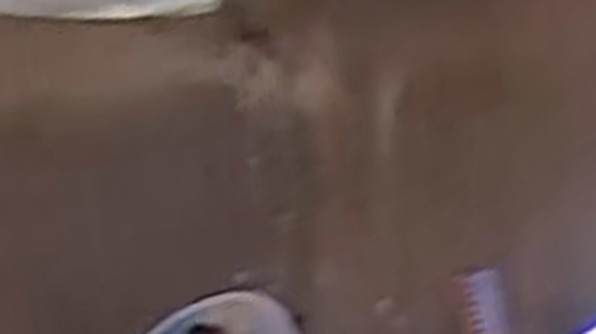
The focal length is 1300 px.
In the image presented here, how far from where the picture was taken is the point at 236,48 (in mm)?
918

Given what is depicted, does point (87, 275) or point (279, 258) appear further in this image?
point (279, 258)

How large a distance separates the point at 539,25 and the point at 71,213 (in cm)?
61.2

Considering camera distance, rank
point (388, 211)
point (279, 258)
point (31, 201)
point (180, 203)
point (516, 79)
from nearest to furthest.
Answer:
1. point (31, 201)
2. point (180, 203)
3. point (279, 258)
4. point (388, 211)
5. point (516, 79)

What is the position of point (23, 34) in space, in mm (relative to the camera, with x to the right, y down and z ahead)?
(-159, -77, 776)

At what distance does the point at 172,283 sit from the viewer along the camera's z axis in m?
0.88

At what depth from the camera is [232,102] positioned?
3.004 ft

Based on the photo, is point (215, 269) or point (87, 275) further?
point (215, 269)

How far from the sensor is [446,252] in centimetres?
114.6

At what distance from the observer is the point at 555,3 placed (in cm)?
128.1

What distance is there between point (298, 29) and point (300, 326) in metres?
0.23

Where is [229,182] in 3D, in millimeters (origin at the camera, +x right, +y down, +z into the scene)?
(-47, 11, 920)

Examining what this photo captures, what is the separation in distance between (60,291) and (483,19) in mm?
548

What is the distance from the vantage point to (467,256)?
1167mm

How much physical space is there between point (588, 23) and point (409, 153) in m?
0.30

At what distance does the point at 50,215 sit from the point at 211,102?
0.15 m

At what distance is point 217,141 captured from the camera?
2.964ft

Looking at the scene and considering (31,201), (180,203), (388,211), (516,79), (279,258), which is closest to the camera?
(31,201)

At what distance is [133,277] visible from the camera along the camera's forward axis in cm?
85.5

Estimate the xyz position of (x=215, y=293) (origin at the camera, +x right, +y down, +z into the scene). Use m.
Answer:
(-0.057, 0.089, 0.916)

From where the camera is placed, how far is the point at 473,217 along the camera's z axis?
3.887 ft

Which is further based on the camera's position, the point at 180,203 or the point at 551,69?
the point at 551,69

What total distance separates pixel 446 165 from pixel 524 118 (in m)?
0.13
